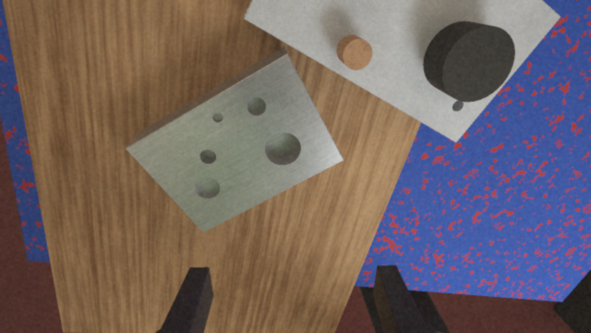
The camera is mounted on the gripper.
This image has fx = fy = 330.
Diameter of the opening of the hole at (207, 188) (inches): 0.8
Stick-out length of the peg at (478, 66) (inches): 1.1
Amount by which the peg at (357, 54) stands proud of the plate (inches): 0.7
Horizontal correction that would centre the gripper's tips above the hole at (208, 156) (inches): 1.9
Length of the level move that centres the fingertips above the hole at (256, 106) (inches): 1.4
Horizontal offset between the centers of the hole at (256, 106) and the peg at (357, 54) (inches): 2.9
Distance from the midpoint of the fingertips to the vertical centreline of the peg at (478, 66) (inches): 5.7
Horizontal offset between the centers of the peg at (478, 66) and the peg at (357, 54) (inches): 3.0
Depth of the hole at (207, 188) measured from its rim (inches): 0.2
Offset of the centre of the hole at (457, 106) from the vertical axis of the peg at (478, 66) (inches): 1.5
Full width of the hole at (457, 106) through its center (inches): 0.4
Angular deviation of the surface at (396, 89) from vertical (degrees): 90
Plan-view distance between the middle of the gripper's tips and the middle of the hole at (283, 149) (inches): 0.2
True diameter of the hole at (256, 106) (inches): 0.5
